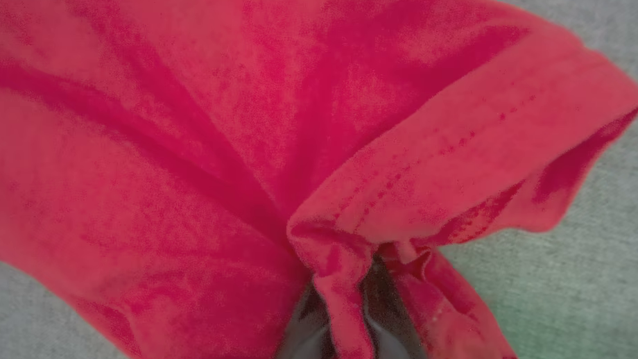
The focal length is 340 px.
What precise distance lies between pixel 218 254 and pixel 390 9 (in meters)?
0.076

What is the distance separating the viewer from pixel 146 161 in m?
0.097

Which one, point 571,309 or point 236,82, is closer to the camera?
point 571,309

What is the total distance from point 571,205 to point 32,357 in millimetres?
162

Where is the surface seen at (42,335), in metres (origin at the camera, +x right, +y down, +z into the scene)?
(-0.087, 0.049, 0.107)

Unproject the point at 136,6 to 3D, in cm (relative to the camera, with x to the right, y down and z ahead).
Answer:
(-5.1, -4.8, 10.1)

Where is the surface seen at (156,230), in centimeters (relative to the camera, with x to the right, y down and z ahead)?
(-4.3, 1.4, 9.3)

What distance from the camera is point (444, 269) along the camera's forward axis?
3.18 inches

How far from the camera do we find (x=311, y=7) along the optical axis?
0.293 feet

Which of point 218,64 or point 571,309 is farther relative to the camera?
point 218,64

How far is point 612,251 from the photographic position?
7.5cm

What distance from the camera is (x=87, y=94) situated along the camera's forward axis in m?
0.103

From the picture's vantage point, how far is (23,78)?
0.108 m

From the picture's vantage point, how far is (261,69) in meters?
0.094

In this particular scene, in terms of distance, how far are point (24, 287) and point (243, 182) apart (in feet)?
0.257

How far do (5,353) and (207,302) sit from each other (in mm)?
79

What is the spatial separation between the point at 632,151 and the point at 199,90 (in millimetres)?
110

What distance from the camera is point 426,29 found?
0.084m

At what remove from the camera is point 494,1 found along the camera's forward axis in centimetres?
8.2

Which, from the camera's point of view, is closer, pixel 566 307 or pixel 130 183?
pixel 566 307

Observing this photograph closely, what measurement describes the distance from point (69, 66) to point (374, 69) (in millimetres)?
89
